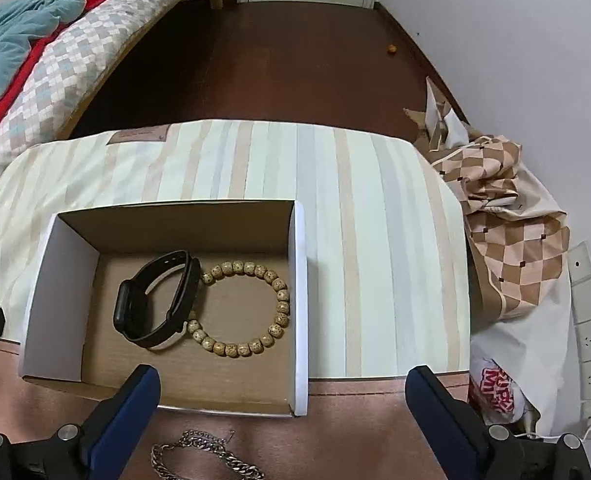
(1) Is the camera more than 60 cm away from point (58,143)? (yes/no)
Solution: no
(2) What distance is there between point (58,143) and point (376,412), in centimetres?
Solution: ~47.0 cm
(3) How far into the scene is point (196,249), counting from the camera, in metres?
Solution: Somewhere near 0.223 m.
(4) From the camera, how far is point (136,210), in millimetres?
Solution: Looks like 175 mm.
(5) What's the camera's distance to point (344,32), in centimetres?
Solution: Depth: 135.4 cm.
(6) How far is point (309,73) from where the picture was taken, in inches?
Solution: Maybe 43.8 in.
